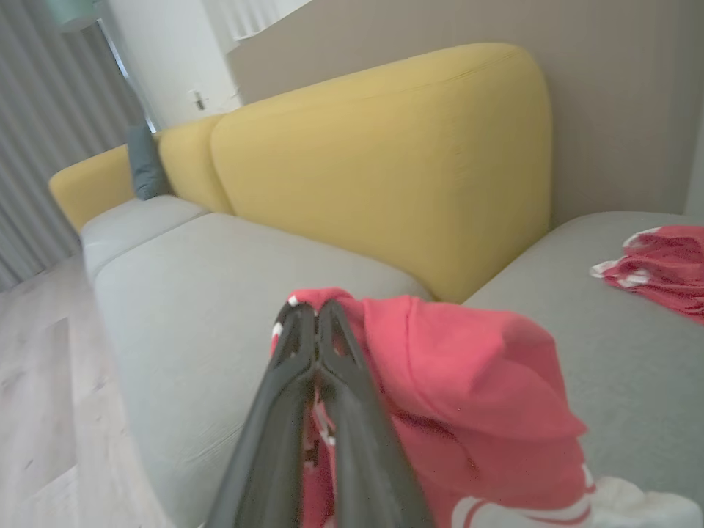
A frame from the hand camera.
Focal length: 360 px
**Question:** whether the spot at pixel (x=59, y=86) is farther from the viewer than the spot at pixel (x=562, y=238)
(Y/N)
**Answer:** Y.

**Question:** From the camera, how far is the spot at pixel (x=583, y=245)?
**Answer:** Roughly 602 mm.

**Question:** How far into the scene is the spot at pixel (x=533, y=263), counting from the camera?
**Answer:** Depth: 603 mm.

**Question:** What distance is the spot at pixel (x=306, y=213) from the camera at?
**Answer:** I'd say 1004 mm.

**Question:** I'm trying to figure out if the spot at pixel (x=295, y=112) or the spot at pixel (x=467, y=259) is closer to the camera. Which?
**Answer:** I'd say the spot at pixel (x=467, y=259).

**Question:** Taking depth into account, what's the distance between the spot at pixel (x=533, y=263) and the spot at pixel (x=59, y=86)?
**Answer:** 3597 mm or so.

